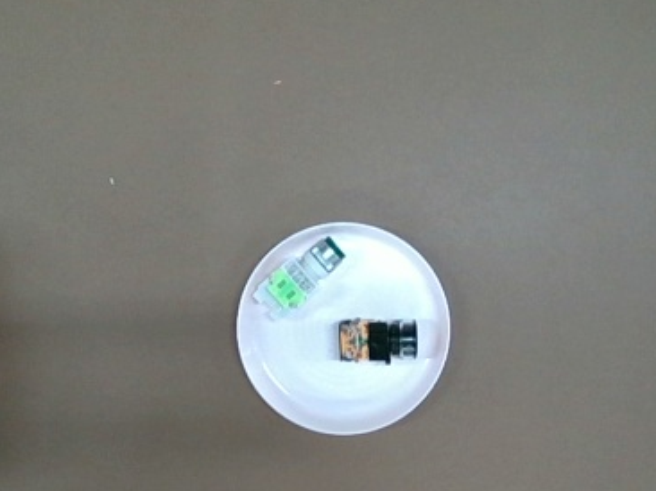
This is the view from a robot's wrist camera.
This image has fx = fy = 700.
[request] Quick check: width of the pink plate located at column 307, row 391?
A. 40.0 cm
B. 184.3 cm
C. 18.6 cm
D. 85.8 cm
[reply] C
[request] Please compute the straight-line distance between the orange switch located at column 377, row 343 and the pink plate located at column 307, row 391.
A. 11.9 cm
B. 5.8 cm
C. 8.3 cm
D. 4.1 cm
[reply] C
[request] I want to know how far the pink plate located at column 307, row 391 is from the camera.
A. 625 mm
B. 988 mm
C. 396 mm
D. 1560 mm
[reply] A
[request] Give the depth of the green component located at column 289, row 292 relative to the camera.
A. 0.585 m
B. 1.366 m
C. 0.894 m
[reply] A
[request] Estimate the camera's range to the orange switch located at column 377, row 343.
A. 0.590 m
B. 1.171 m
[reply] A
